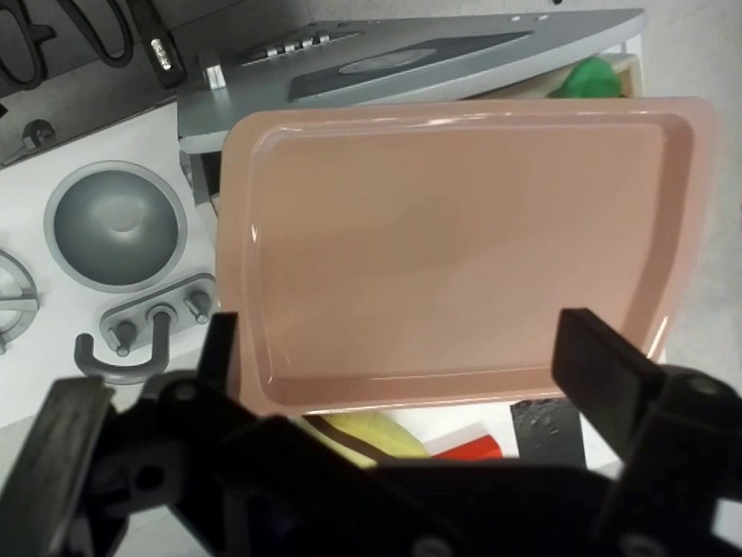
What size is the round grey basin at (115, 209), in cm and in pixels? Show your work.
Actual size ≈ 16.0 cm
Edge pixels: (45, 226), (185, 226)
Size in the image = 185 - 45 = 140 px
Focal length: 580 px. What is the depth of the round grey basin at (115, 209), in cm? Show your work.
Distance = focal length * actual size / size in the image = 580 * 16.0 / 140 = 66.3 cm
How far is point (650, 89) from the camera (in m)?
1.219
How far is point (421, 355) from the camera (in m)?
0.272
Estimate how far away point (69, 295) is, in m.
0.702
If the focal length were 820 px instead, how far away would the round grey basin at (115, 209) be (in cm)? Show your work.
Distance = focal length * actual size / size in the image = 820 * 16.0 / 140 = 93.7 cm
